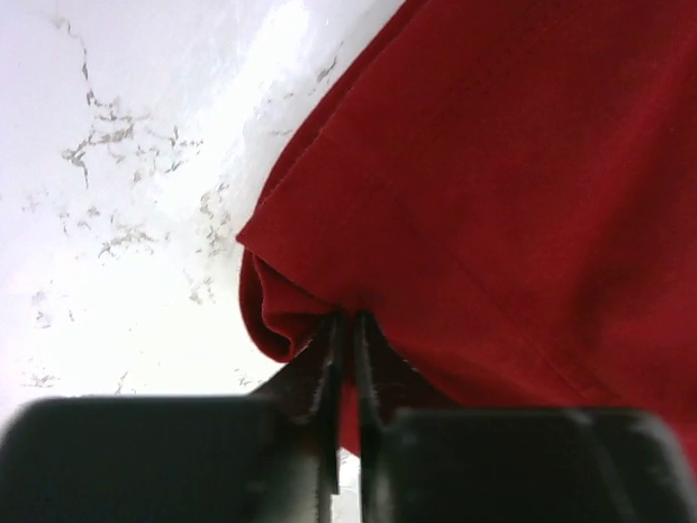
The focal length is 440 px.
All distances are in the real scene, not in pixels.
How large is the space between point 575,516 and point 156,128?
0.130 m

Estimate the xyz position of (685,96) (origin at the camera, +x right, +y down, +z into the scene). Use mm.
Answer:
(89, -43, 114)

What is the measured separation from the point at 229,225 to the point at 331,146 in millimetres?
42

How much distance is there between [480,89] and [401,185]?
0.032 metres

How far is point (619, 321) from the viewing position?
141 millimetres

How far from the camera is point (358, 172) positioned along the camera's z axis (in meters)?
0.123

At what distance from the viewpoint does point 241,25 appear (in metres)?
0.112

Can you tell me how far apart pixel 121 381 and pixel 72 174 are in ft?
0.269

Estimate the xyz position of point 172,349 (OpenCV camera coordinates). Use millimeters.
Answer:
(-64, 32, 161)

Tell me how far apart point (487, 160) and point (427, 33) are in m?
0.037

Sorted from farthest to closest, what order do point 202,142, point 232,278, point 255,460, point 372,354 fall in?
point 232,278 → point 202,142 → point 372,354 → point 255,460

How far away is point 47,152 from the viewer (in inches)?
5.05

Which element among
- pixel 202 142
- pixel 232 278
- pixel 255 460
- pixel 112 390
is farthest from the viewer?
pixel 112 390

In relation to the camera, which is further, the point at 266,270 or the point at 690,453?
the point at 690,453

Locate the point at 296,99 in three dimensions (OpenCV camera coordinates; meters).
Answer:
(-0.014, -0.044, 0.120)

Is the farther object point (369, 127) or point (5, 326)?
point (5, 326)

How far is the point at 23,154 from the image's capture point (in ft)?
0.422

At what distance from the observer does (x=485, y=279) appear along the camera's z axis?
0.448 feet

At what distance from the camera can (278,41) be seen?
0.372 ft

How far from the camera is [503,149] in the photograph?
122 millimetres

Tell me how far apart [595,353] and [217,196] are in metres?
0.133

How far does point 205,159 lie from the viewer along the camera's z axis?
0.128m
